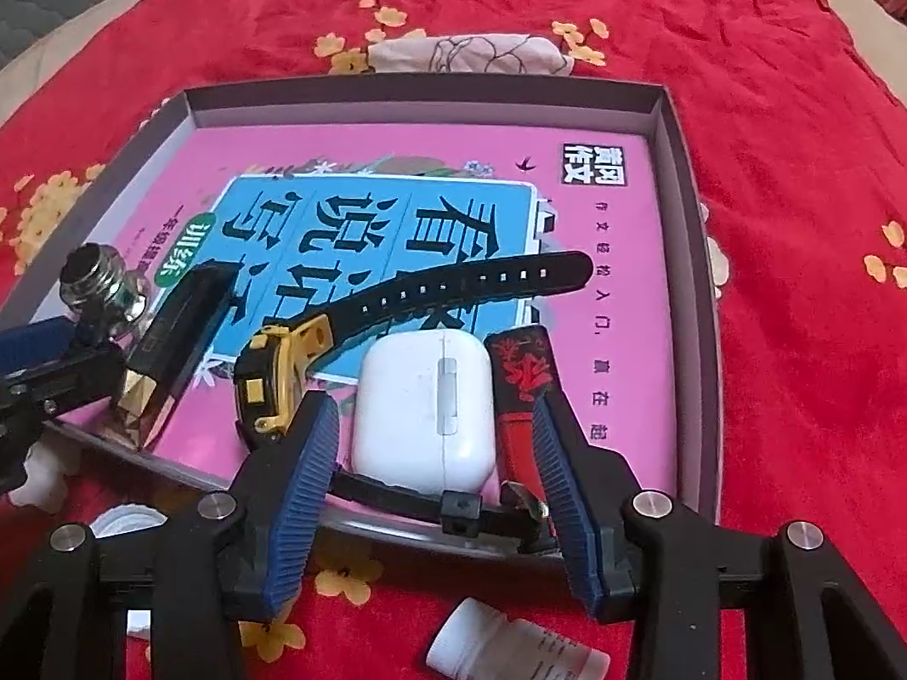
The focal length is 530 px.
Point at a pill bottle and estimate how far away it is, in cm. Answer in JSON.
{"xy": [522, 664], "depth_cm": 10.6}
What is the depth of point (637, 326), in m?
0.18
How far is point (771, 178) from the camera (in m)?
0.24
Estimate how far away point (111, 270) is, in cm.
20.2
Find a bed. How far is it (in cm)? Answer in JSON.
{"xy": [832, 162], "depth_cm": 24.2}
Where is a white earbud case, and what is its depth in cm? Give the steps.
Position in the image: (428, 422)
Endpoints: (353, 413), (493, 413)
Size in pixels = 493 - 353 = 140 px
Physical size ≈ 4.3 cm
Distance from the camera = focal length * physical size / size in pixels = 530 * 4.3 / 140 = 16.3 cm
